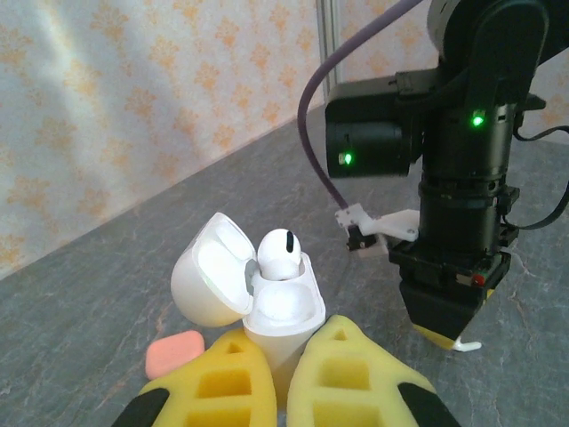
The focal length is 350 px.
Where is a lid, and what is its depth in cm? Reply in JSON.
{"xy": [210, 294], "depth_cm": 7.8}
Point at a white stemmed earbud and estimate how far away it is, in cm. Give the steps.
Location: (279, 253)
Endpoints: (257, 254), (300, 254)
Size in the image = 300 − 257 = 43 px
Physical size ≈ 1.4 cm
Depth = focal length × physical size / size in the image = 350 × 1.4 / 43 = 11.4 cm
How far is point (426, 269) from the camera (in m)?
0.249
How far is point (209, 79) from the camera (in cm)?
67.6
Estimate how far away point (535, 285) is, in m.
0.373
